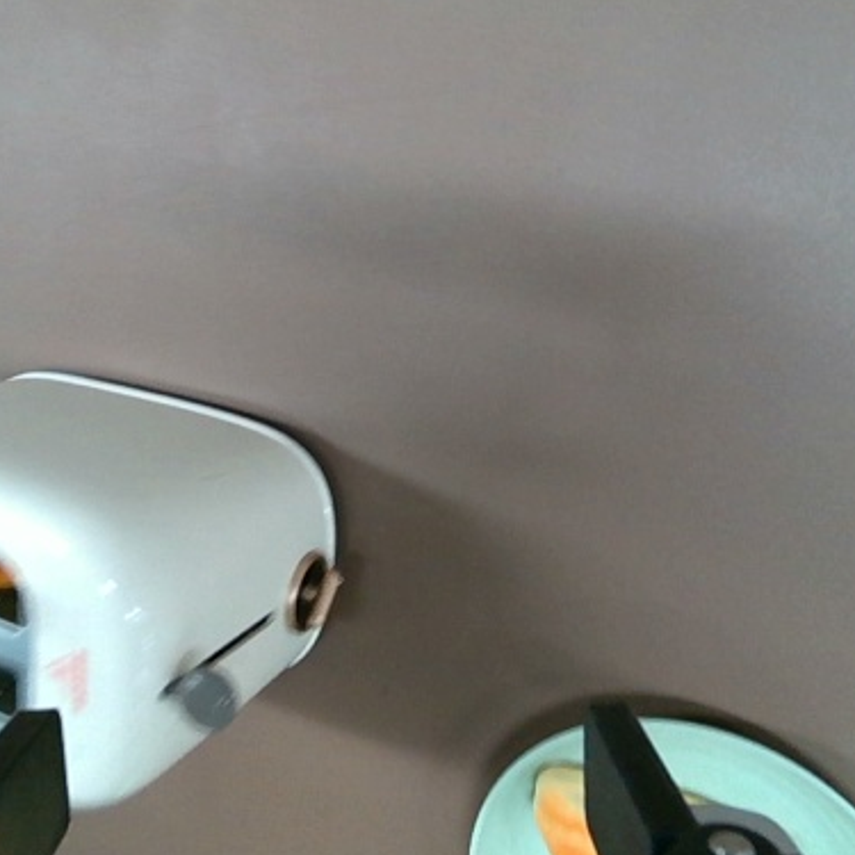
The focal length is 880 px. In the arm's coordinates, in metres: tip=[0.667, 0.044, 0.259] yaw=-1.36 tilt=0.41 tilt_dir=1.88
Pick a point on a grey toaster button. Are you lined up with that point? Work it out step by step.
Grey toaster button: pixel (199, 698)
Spot straight below the gripper: (603, 421)
Offset right in the picture ≈ -0.117 m
Offset up in the picture ≈ -0.082 m
Picture right, in the arm's axes = (cos(yaw), sin(yaw)) = (cos(-1.36), sin(-1.36)) = (0.209, -0.978)
Picture up, in the arm's axes = (-sin(yaw), cos(yaw)) = (0.978, 0.209)
Move = offset right × picture right + offset up × picture up = -0.117 × (0.209, -0.978) + (-0.082) × (0.978, 0.209) = (-0.105, 0.097) m
New position = tip + move = (0.667, 0.044) + (-0.105, 0.097) = (0.562, 0.141) m
Distance to move = √((-0.105)² + 0.097²) = 0.143 m
Lined up (within 0.02 m)? 0.143 ≥ 0.02, so no
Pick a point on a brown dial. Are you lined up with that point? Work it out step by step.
Brown dial: pixel (311, 589)
Spot straight below the gripper: (603, 421)
Offset right in the picture ≈ -0.127 m
Offset up in the picture ≈ -0.080 m
Picture right, in the arm's axes = (cos(yaw), sin(yaw)) = (cos(-1.36), sin(-1.36)) = (0.209, -0.978)
Picture up, in the arm's axes = (-sin(yaw), cos(yaw)) = (0.978, 0.209)
Move = offset right × picture right + offset up × picture up = -0.127 × (0.209, -0.978) + (-0.080) × (0.978, 0.209) = (-0.105, 0.107) m
New position = tip + move = (0.667, 0.044) + (-0.105, 0.107) = (0.562, 0.151) m
Distance to move = √((-0.105)² + 0.107²) = 0.150 m
Lined up (within 0.02 m)? 0.150 ≥ 0.02, so no
